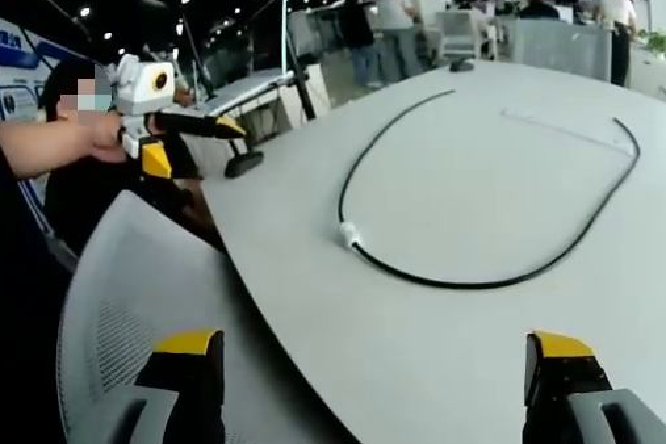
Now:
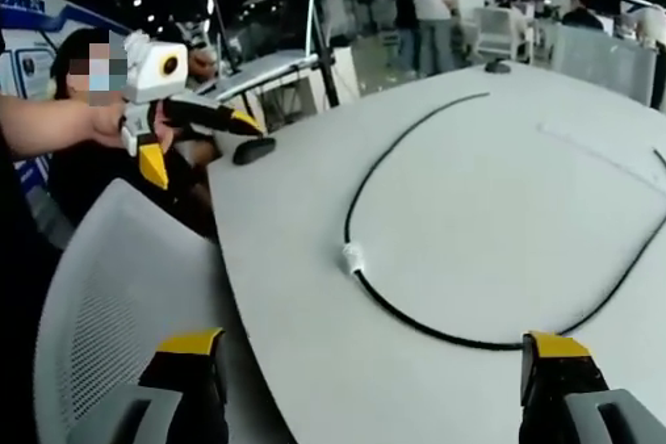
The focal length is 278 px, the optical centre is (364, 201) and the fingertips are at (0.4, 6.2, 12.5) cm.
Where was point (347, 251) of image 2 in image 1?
[343, 229]
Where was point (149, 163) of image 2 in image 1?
[152, 158]
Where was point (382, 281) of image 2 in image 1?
[377, 249]
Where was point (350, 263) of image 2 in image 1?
[347, 238]
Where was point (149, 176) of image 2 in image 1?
[153, 171]
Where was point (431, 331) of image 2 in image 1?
[425, 281]
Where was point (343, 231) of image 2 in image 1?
[337, 214]
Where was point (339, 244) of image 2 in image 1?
[335, 225]
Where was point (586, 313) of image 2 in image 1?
[555, 255]
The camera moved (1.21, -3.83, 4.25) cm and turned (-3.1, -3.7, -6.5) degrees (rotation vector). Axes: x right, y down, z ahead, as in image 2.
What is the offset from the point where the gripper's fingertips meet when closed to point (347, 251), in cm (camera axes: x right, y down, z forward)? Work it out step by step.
Match in image 1: (343, 229)
Lens distortion: small
Corrected for the turn = (343, 229) rotated by (3.1, 3.7, 6.5) degrees = (359, 212)
Disparity in y = 212 − 251 = -39 px
Pixels from centre = 212 − 201 = 11 px
Depth = (focal length × move down − pixels from centre × move ahead) ÷ disparity = (278 × (-3.83) − 11 × 4.25) ÷ (-39) = (-1064.74 − 46.75) ÷ (-39) = -1111.49 ÷ (-39) = 28.5 cm
Right of the camera = (x − centre x) × depth ÷ focal length = (347 − 364) × 28.5 ÷ 278 = -1.7 cm
Down from the camera = (y − centre y) × depth ÷ focal length = (251 − 201) × 28.5 ÷ 278 = 5.1 cm
Offset = (right, down, depth) − fingertips = (-1.7, 5.1, 28.5) − (0.4, 6.2, 12.5) = (-2.1, -1.1, 16.0) cm
Between the fingers? no
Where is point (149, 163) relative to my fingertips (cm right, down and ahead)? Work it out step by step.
Match in image 1: (152, 158)
Lens distortion: too large to triangulate
Depth ≈ 18.3 cm
Right of the camera ≈ -18.3 cm
Down from the camera ≈ -3.2 cm
Offset = (right, down, depth) − fingertips = (-18.3, -3.2, 18.3) − (0.4, 6.2, 12.5) = (-18.7, -9.4, 5.8) cm
Between the fingers? no
